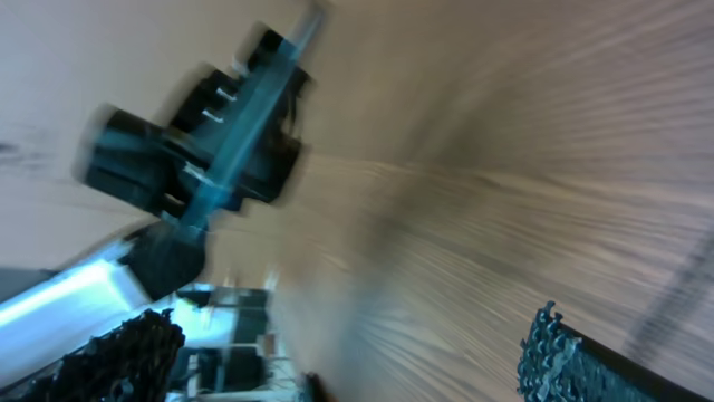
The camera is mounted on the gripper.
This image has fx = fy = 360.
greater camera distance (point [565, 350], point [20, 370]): point [20, 370]
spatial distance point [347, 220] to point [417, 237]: 20.7 centimetres
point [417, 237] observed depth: 41.4 centimetres
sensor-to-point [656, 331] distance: 19.5 centimetres
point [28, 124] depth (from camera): 79.1 centimetres
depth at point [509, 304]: 28.5 centimetres
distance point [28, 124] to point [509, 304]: 101.1 centimetres
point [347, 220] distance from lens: 60.4 centimetres
